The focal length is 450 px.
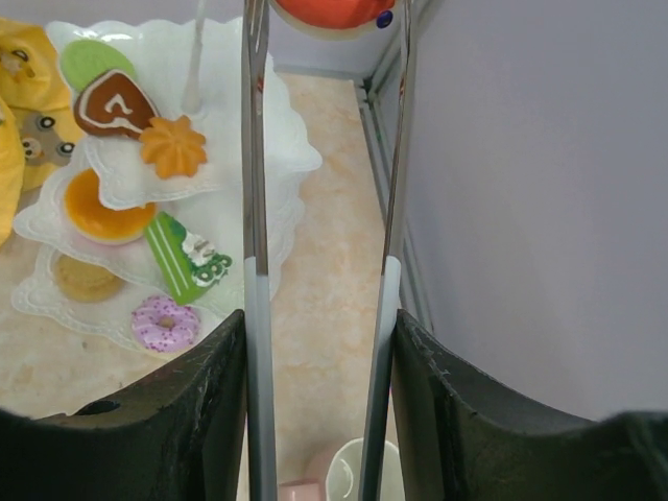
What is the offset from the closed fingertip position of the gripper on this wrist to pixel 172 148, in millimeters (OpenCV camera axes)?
(-97, -85, 133)

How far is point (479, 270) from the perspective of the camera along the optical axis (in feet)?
1.79

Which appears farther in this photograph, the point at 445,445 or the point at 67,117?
the point at 67,117

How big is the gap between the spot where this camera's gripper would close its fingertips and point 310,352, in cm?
40.5

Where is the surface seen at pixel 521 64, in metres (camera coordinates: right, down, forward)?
(0.198, -0.197, 0.475)

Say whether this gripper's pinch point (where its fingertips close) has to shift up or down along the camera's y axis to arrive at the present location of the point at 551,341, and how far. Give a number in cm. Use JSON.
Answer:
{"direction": "down", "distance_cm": 7.0}

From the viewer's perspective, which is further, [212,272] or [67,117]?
[67,117]

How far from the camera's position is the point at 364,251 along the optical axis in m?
0.62

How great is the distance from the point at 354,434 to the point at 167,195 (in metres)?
0.37

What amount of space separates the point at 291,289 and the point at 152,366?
7.11 inches

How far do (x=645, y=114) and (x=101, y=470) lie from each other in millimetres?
430

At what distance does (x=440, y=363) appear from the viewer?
0.10 m

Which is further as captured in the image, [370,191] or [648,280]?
[370,191]

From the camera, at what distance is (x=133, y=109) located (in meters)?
0.28

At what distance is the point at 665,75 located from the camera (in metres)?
0.34

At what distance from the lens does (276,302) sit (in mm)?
551

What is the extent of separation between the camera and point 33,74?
0.52m

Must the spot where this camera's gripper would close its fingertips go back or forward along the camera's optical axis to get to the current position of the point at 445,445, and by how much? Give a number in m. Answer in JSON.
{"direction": "back", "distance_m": 0.073}

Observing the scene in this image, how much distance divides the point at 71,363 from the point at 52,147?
9.98 inches

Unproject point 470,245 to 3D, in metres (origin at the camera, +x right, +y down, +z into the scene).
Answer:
(0.170, -0.006, 0.561)

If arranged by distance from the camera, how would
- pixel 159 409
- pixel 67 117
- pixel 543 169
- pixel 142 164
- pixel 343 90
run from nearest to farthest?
pixel 159 409 → pixel 142 164 → pixel 543 169 → pixel 67 117 → pixel 343 90

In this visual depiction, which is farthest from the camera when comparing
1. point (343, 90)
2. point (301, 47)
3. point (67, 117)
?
point (343, 90)

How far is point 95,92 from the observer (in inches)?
10.63

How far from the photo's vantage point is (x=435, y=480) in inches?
3.19

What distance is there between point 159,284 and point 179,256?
35 millimetres

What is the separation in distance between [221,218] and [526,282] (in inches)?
12.67

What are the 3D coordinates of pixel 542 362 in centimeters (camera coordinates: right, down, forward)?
(21.4, 11.5, 45.9)
